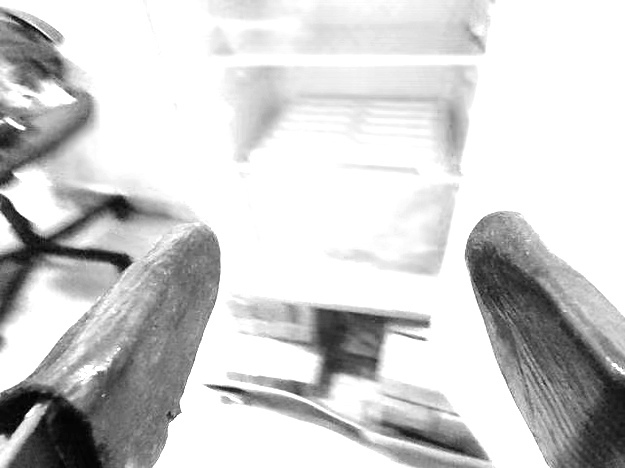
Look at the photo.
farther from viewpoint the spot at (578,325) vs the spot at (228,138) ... The spot at (228,138)
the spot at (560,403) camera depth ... 65 mm
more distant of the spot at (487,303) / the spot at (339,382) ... The spot at (339,382)
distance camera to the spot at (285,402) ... 799 mm
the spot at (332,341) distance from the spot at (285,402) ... 176 mm
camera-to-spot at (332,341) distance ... 906 mm
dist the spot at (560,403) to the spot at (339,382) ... 845 mm
